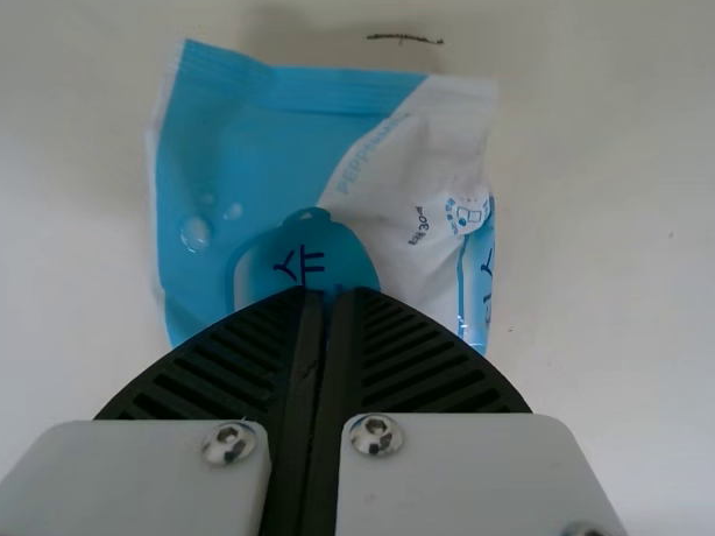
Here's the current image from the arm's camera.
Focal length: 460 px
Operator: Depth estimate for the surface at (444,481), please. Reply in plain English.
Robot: The surface at (444,481) lies at roughly 6.2cm from the camera.
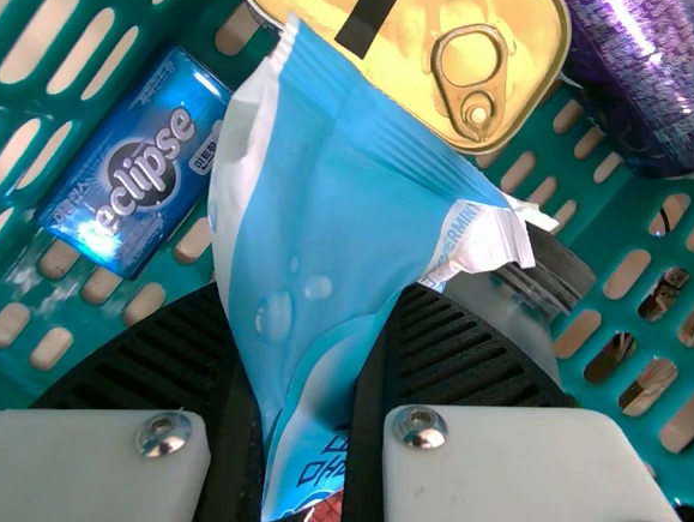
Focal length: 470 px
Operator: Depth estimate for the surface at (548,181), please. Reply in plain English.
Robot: The surface at (548,181) lies at roughly 21.9cm from the camera.
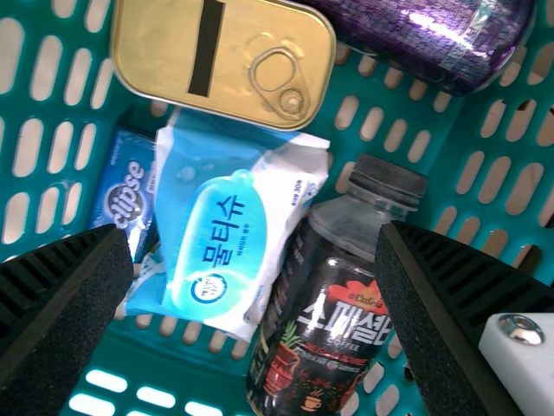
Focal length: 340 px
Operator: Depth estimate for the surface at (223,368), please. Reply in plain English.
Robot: The surface at (223,368) lies at roughly 25.5cm from the camera.
